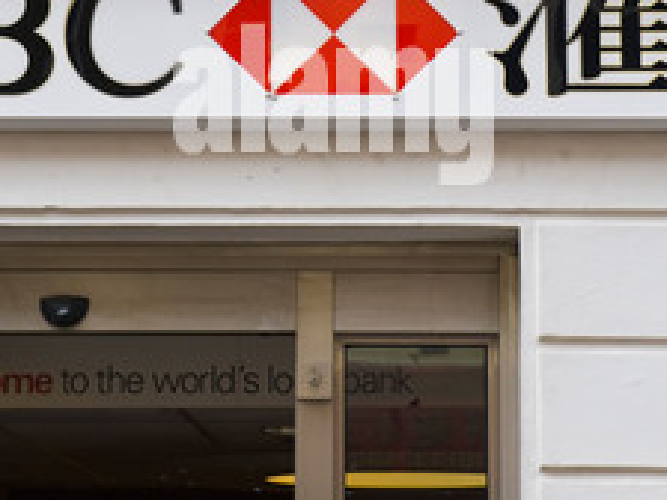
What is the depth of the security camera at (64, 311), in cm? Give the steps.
Edges: (39, 310), (90, 310)
Physical size: about 21.3 cm
Size in pixels = 90 - 39 = 51 px
Focal length: about 2290 px
Distance from the camera = focal length * physical size / size in pixels = 2290 * 21.3 / 51 = 956.4 cm
